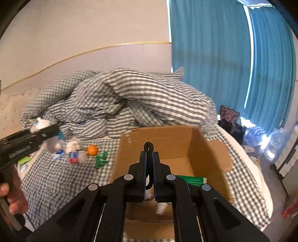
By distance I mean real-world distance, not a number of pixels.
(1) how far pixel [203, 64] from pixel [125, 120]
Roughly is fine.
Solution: 1.4 m
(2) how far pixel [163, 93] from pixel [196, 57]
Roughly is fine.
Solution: 1.3 m
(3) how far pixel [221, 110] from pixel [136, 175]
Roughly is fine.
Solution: 2.0 m
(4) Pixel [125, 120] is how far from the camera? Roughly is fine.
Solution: 0.5 m
